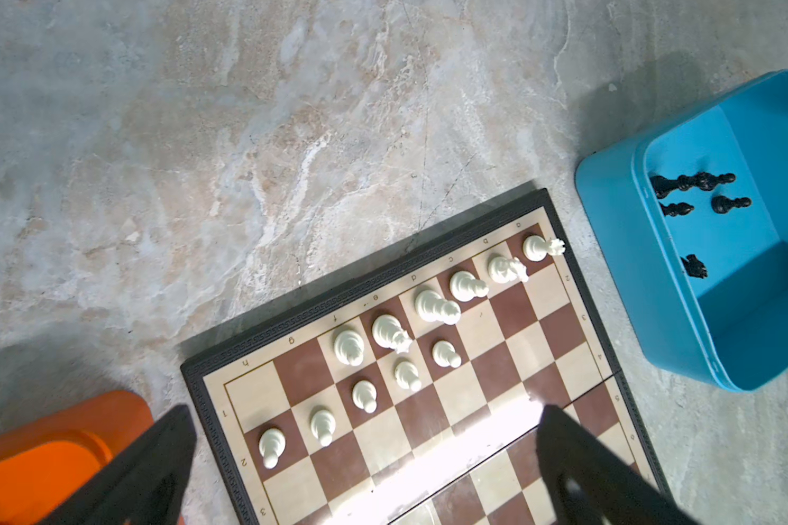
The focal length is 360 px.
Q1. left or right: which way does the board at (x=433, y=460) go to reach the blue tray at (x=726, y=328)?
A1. Right

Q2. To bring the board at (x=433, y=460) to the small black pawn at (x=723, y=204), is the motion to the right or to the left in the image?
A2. Right

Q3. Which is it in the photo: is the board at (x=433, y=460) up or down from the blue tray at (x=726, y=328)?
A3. Down

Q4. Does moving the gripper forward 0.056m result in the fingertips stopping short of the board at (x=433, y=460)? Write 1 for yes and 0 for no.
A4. 1

